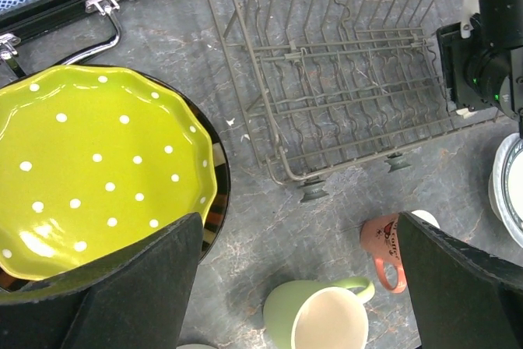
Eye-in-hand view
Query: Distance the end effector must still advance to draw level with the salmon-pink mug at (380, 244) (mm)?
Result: 115 mm along the approach axis.
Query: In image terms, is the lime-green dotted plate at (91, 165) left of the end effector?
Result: Yes.
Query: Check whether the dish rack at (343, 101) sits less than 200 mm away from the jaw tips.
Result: No.
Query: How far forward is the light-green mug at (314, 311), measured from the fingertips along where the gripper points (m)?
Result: 0.045 m in the pointing direction.
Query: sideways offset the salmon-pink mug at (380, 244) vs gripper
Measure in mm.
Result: I'd say 94 mm right.
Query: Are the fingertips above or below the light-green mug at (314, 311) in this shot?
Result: In the shot, the fingertips are above the light-green mug at (314, 311).
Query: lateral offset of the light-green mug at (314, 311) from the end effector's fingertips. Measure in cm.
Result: Estimate: 1.3 cm right.
